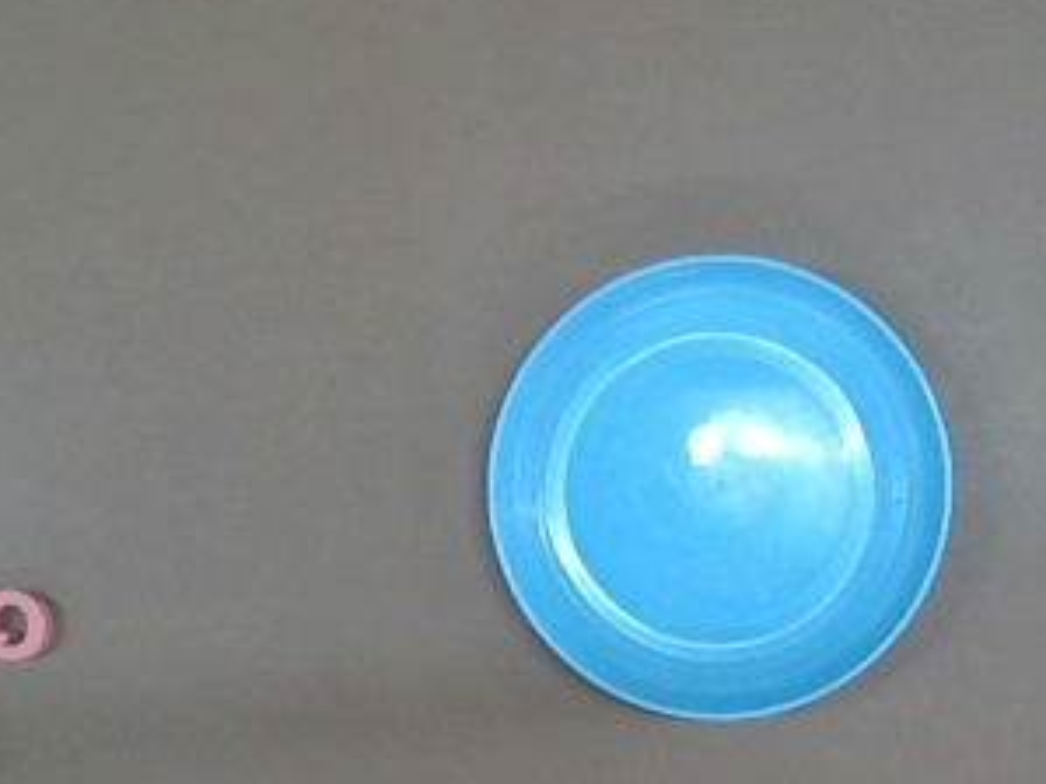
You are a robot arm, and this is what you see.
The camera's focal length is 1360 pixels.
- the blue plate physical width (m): 0.20
